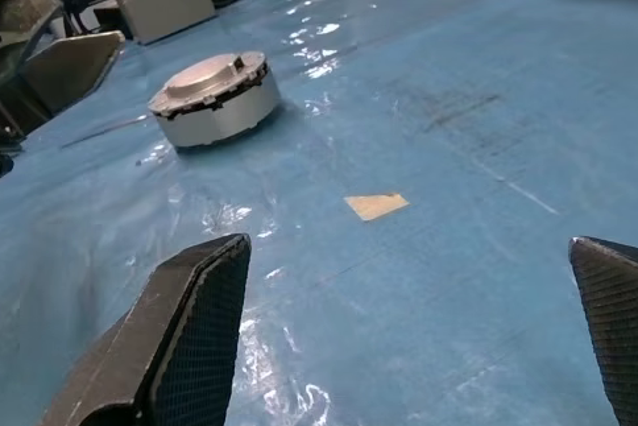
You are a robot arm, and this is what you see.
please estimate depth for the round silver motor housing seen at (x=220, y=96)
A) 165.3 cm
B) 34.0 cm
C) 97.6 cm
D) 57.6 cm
B) 34.0 cm
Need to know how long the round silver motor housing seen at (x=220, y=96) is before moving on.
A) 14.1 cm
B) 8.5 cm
B) 8.5 cm
